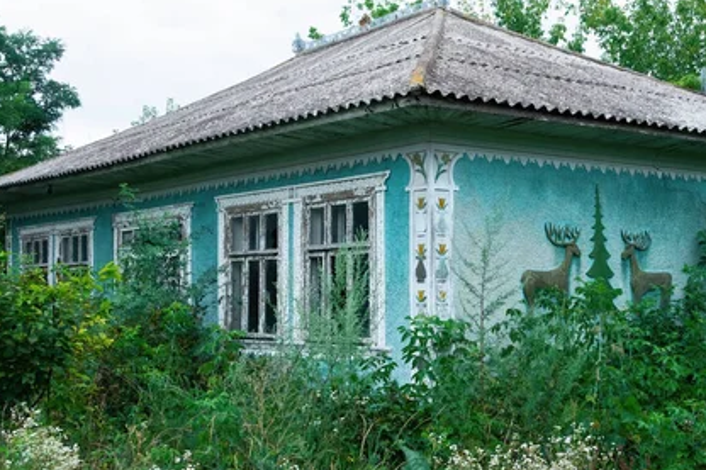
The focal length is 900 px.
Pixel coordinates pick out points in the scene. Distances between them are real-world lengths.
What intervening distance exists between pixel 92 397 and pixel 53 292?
1032 millimetres

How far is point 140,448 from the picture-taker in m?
5.14

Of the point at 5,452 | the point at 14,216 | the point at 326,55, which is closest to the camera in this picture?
the point at 5,452

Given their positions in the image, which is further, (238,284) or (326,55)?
(326,55)

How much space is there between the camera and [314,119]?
23.5 feet

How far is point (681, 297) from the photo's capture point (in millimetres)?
8802

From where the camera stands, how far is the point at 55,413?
20.2ft

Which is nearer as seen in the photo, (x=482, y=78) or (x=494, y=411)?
(x=494, y=411)

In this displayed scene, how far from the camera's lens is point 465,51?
27.0 ft

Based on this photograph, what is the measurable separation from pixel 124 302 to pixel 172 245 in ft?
2.97

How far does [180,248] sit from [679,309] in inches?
194

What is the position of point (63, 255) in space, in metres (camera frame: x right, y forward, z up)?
(-3.94, 12.48, -0.28)

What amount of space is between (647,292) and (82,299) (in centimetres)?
520

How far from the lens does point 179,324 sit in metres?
8.09

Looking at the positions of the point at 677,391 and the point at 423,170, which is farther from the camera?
the point at 423,170

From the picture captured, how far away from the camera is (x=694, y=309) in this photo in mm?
8109

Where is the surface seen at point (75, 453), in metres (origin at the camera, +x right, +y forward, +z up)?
(-1.39, 4.57, -1.10)

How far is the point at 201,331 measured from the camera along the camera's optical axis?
8611 mm

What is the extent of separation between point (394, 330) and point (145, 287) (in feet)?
9.34

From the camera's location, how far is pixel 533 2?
1059 inches

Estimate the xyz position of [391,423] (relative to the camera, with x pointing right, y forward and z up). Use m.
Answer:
(0.23, 5.43, -1.14)

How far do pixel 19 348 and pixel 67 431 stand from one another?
604 millimetres

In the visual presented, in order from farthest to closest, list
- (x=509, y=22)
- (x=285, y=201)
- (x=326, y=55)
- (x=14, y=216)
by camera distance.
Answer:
1. (x=509, y=22)
2. (x=14, y=216)
3. (x=326, y=55)
4. (x=285, y=201)
